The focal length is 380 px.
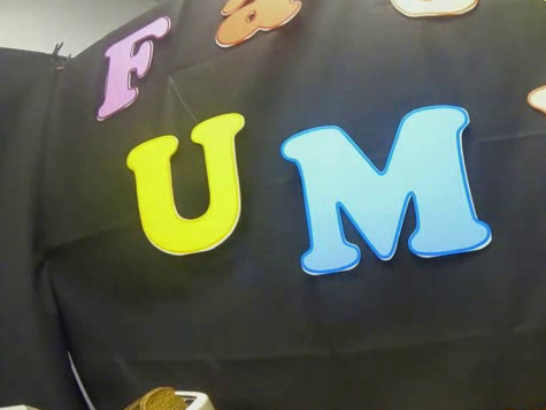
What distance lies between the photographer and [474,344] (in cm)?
51.6

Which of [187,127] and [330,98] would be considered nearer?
[330,98]

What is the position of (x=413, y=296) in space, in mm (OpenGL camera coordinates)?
(231, -173, -570)

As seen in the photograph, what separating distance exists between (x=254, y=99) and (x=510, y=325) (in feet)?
2.22

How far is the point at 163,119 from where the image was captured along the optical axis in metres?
0.82

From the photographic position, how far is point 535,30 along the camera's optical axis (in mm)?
511

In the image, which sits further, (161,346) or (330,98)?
(161,346)

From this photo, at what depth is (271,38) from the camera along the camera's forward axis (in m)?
0.73

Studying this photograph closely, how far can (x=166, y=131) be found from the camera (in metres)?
0.81

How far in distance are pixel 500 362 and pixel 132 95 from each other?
105.9 cm

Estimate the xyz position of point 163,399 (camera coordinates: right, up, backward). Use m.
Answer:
(-0.200, -0.325, -0.503)

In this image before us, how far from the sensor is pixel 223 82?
2.510ft

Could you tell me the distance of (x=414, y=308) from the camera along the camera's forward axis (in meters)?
0.57

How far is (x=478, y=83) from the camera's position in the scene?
21.73 inches

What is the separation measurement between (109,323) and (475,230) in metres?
0.88

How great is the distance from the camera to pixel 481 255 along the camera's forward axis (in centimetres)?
52.7

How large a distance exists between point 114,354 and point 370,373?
666 mm

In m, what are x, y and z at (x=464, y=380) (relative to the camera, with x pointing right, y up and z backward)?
(0.321, -0.348, -0.516)

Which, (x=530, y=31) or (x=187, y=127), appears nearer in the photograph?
(x=530, y=31)

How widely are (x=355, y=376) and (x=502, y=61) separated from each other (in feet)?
2.35

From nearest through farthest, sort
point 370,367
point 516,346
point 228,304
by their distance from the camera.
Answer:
point 516,346
point 370,367
point 228,304

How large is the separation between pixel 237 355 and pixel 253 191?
371 mm

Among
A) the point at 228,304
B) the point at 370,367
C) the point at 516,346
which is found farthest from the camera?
the point at 228,304
